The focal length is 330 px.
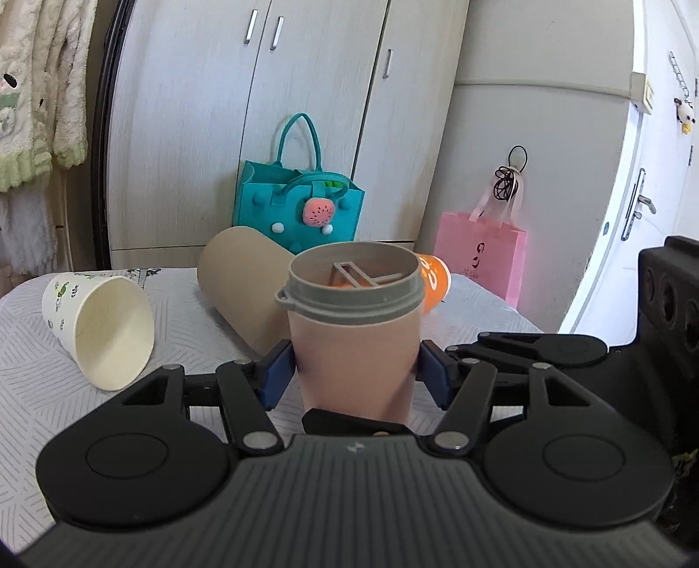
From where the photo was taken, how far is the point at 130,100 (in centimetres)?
55.0

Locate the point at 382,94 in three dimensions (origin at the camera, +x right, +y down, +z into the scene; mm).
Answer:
(85, -527, 883)

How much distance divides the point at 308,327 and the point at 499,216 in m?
0.885

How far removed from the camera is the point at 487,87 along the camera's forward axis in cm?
91.1

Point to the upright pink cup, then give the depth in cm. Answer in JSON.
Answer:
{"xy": [354, 350], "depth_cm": 11.6}

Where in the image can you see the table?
[35,384]

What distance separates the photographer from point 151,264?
751 mm

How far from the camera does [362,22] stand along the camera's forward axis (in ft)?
2.424

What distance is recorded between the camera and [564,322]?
0.725 metres

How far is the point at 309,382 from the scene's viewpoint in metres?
0.129

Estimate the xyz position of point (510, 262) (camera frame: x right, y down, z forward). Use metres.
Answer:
(0.409, -0.016, 0.788)

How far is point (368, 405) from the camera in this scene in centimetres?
12.5

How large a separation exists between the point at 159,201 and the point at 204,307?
1.954ft

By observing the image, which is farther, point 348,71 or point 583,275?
point 348,71

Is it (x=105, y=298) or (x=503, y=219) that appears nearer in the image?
(x=105, y=298)

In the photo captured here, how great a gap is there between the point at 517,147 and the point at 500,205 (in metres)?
0.191

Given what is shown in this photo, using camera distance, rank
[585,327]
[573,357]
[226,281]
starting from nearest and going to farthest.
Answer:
[573,357] < [226,281] < [585,327]

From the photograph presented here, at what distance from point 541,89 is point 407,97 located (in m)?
0.426

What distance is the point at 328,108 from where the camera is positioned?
824 mm
